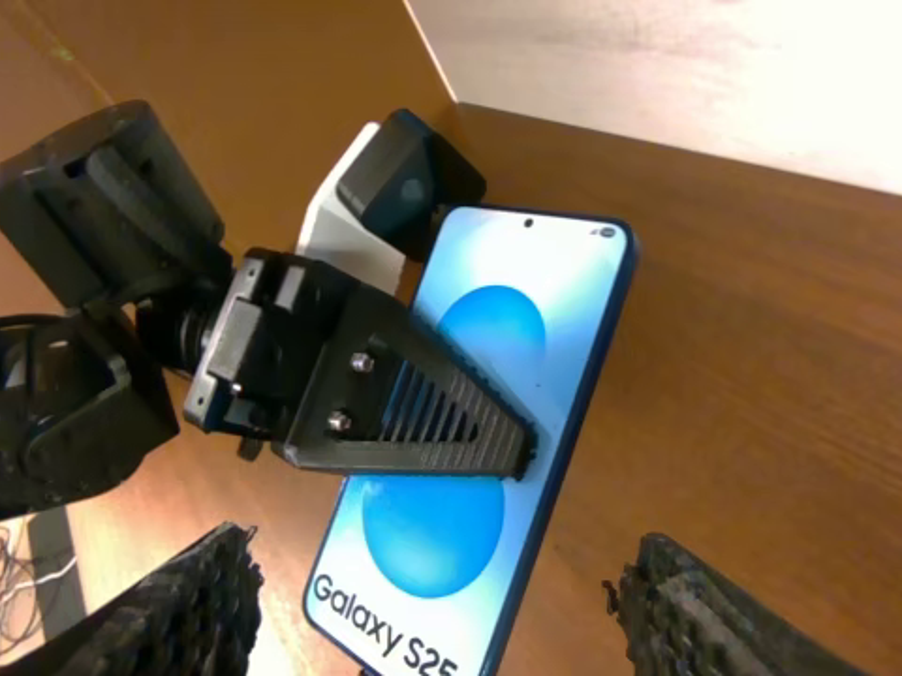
Query: Looking down the gripper's axis, how far ahead of the tips is the phone? (Unit: metres) A rough figure will do.
Result: 0.07
Query: How far do you have to raise or lower the gripper, in its own frame, to point straight at the phone? (Unit: metres) A rough figure will do.
Result: down by 0.07
